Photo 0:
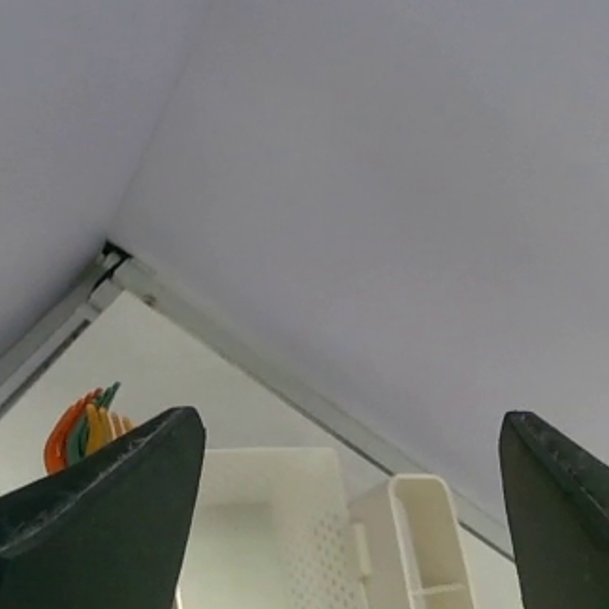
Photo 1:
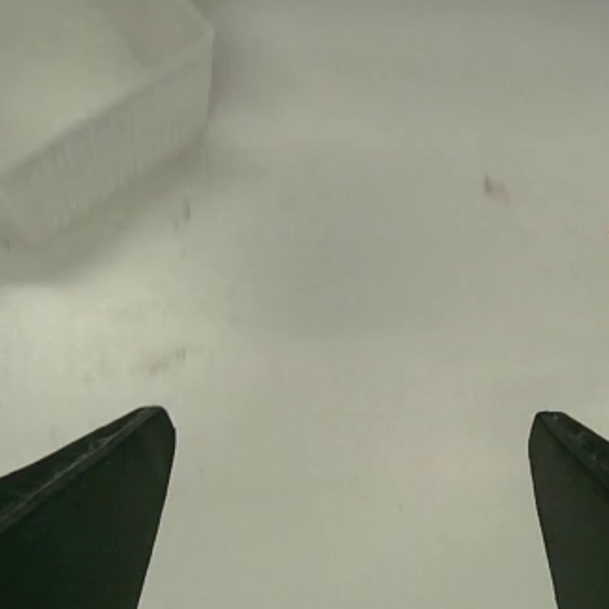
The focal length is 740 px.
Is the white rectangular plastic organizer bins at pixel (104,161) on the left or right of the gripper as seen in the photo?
left
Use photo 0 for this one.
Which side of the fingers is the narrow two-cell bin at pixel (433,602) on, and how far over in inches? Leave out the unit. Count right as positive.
1.4
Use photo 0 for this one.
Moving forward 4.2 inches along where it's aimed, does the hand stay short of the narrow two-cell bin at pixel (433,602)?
nope
